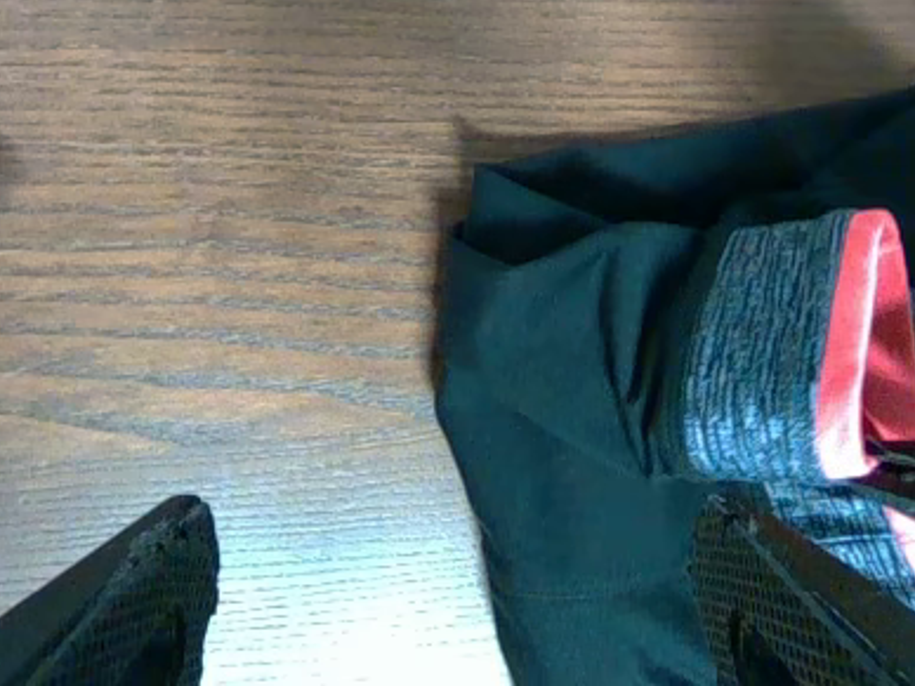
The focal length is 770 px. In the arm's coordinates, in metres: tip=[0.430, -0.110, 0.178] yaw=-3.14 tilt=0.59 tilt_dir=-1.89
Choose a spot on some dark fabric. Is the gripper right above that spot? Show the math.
Dark fabric: pixel (586, 246)
Where the gripper would land: (348, 406)
Offset right in the image ≈ 0.070 m
Offset up in the image ≈ 0.054 m
Image right, in the arm's axes = (cos(yaw), sin(yaw)) = (cos(-3.14), sin(-3.14)) = (-1.000, -0.002)
Image up, in the arm's axes = (-sin(yaw), cos(yaw)) = (0.002, -1.000)
Move = offset right * image right + offset up * image up = 0.070 * (-1.000, -0.002) + 0.054 * (0.002, -1.000) = (-0.070, -0.054) m
New position = tip + move = (0.430, -0.110) + (-0.070, -0.054) = (0.360, -0.164) m
Distance to move = sqrt((-0.070)^2 + (-0.054)^2) = 0.088 m
Lined up (within 0.02 m)? 0.088 >= 0.02, so no
